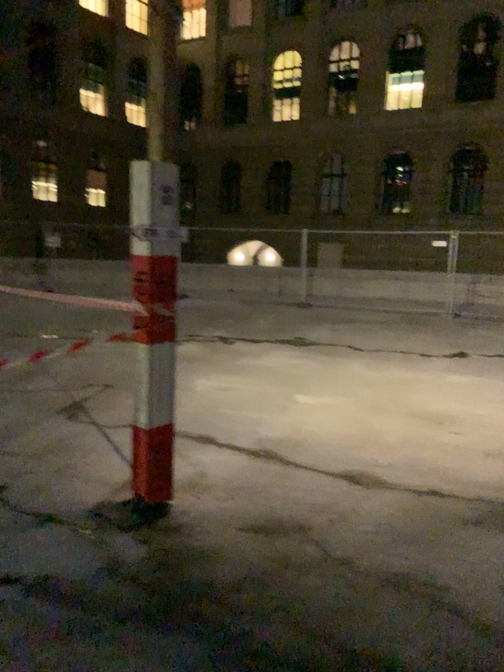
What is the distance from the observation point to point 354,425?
491cm

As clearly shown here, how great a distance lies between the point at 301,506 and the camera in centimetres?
348

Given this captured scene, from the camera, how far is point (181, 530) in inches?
123

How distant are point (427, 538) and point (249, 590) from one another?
3.68ft

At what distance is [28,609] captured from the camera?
242 centimetres

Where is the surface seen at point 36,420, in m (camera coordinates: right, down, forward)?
(-1.89, 0.81, 4.97)

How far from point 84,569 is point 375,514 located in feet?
5.59

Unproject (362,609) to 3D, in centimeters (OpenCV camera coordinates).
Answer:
(49, 122, 245)

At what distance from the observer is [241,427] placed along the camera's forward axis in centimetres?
487

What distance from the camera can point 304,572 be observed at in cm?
274

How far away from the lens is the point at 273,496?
11.9 feet

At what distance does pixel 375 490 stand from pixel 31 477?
7.63 feet

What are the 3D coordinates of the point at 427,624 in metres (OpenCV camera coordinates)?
(0.74, 1.24, 2.36)

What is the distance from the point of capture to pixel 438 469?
4.06 m

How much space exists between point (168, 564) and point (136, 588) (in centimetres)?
23

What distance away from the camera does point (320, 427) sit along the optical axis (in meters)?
4.85

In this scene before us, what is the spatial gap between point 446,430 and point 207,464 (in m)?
2.07
